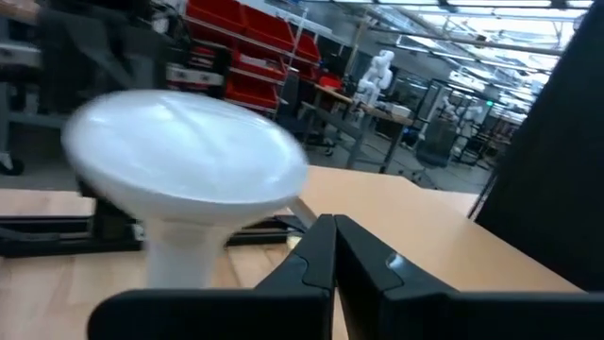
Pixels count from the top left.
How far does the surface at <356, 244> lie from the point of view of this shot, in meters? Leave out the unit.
0.080
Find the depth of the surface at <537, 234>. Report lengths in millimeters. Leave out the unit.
1050
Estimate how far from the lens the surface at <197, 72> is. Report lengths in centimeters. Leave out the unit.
26.5
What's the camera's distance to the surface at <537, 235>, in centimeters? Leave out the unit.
105.0
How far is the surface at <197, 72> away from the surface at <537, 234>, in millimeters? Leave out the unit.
1232
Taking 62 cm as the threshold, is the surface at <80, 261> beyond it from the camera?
No.
